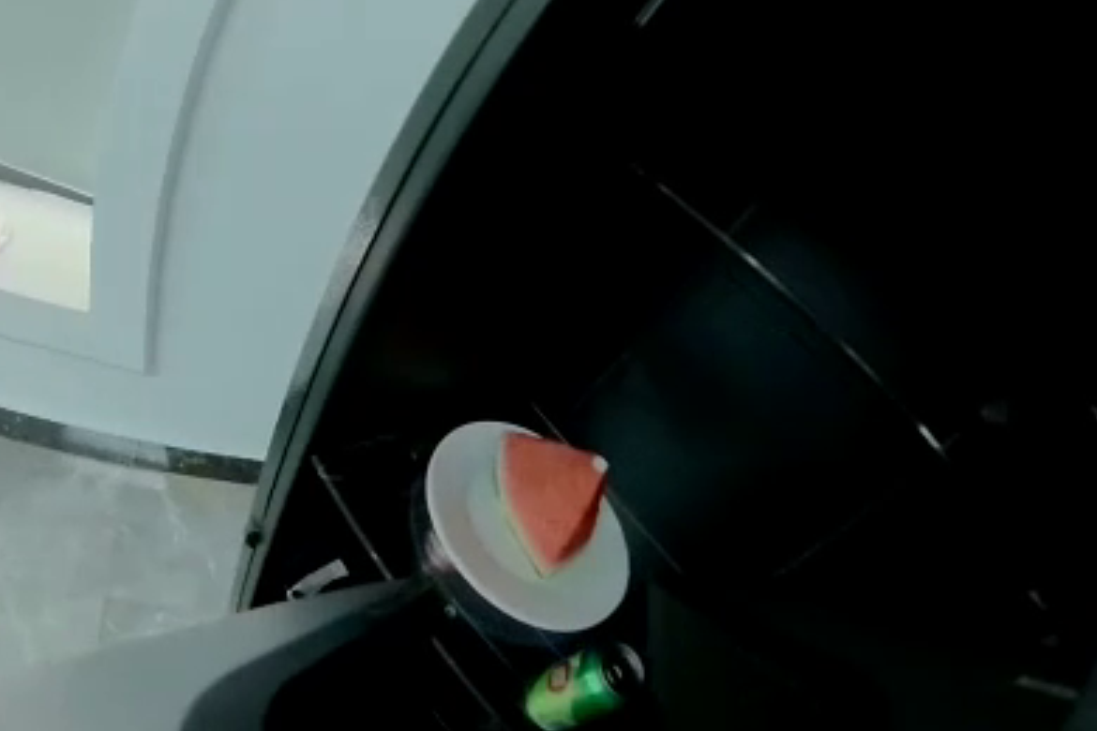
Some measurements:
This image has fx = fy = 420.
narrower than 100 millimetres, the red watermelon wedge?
yes

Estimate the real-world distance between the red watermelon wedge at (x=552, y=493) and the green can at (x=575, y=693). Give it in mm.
236 millimetres

